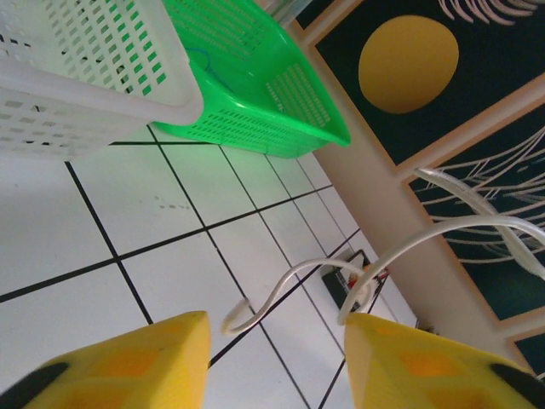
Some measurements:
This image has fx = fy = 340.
For the tool tip to get to the white basket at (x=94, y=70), move it 14 cm to the left, 5 cm up and 21 cm forward.
